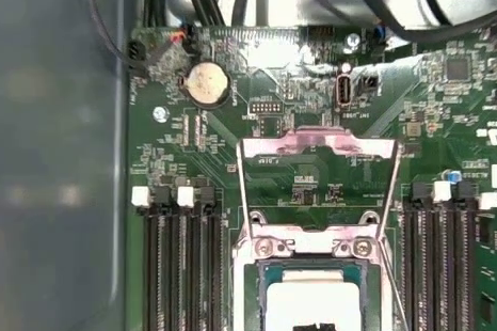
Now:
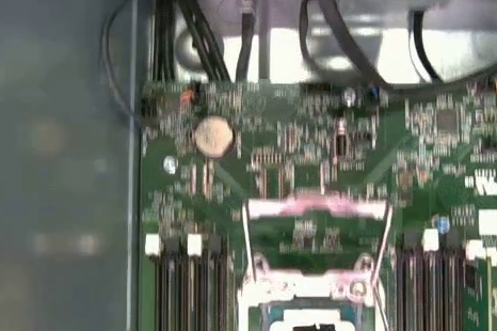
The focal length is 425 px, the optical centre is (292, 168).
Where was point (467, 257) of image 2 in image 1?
[481, 209]
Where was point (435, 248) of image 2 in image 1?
[446, 198]
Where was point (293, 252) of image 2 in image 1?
[293, 207]
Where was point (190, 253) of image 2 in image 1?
[181, 205]
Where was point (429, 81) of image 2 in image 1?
[439, 26]
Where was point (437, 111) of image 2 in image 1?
[447, 58]
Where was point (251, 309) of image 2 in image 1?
[247, 266]
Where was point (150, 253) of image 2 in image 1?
[138, 204]
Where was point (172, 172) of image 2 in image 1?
[162, 121]
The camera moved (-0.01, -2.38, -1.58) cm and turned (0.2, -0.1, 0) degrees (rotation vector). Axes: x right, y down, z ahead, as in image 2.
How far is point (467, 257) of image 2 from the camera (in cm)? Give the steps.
In image 1: (481, 209)
Lens distortion: small
With the camera's turn undone = (481, 209) rotated by (-0.2, 0.1, 0) degrees = (482, 211)
Parallax in y = 211 - 257 = -46 px
Pixels from centre = 211 - 168 = 43 px
Depth = (focal length * move down - pixels from centre * move ahead) / parallax = (425 * (-2.38) - 43 * (-1.58)) / (-46) = (-1011.5 - (-67.94)) / (-46) = -943.56 / (-46) = 20.5 cm
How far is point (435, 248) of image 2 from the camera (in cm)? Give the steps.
In image 1: (446, 198)
Lens distortion: small
With the camera's turn undone = (446, 198) rotated by (-0.2, 0.1, 0) degrees = (447, 200)
Parallax in y = 200 - 248 = -48 px
Pixels from centre = 200 - 168 = 32 px
Depth = (focal length * move down - pixels from centre * move ahead) / parallax = (425 * (-2.38) - 32 * (-1.58)) / (-48) = (-1011.5 - (-50.56)) / (-48) = -960.94 / (-48) = 20.0 cm
